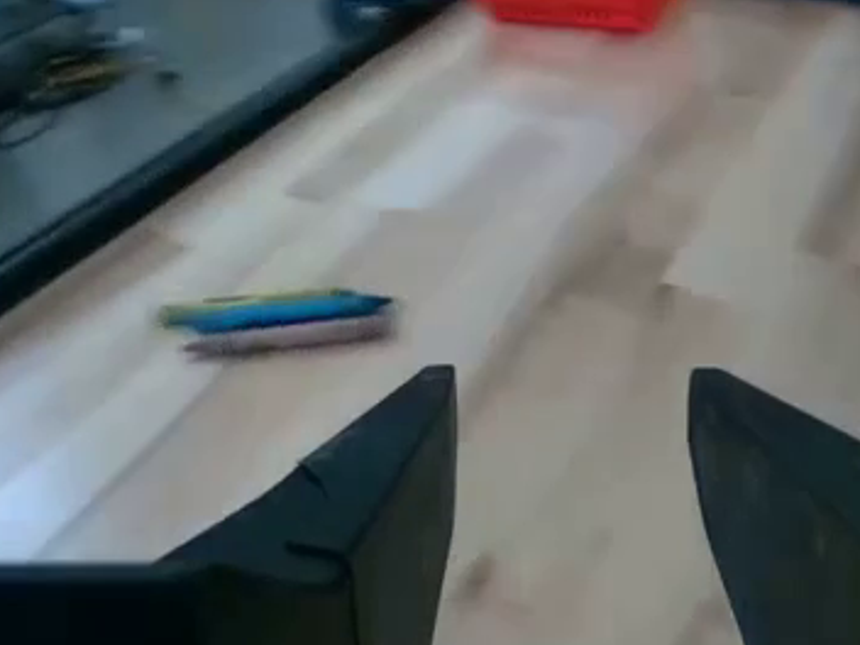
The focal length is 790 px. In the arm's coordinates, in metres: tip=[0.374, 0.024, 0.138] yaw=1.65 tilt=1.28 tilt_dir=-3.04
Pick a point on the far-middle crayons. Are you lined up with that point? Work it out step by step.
Far-middle crayons: pixel (277, 316)
Spot straight below the gripper: below the image
Offset right in the image ≈ -0.119 m
Offset up in the image ≈ 0.186 m
Image right, in the arm's axes = (cos(yaw), sin(yaw)) = (cos(1.65), sin(1.65)) = (-0.079, 0.997)
Image up, in the arm's axes = (-sin(yaw), cos(yaw)) = (-0.997, -0.079)
Move = offset right * image right + offset up * image up = -0.119 * (-0.079, 0.997) + 0.186 * (-0.997, -0.079) = (-0.176, -0.133) m
New position = tip + move = (0.374, 0.024) + (-0.176, -0.133) = (0.198, -0.109) m
Length of the move = sqrt((-0.176)^2 + (-0.133)^2) = 0.221 m
Lined up (within 0.02 m)? 0.221 >= 0.02, so no
